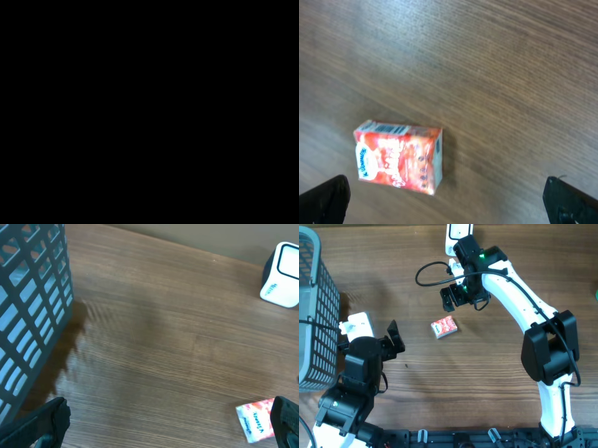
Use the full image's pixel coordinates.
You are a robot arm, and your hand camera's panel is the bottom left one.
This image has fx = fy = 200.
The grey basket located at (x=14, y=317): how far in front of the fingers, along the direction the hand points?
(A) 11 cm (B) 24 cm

A

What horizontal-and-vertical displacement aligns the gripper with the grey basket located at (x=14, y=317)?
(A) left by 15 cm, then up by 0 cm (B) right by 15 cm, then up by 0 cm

A

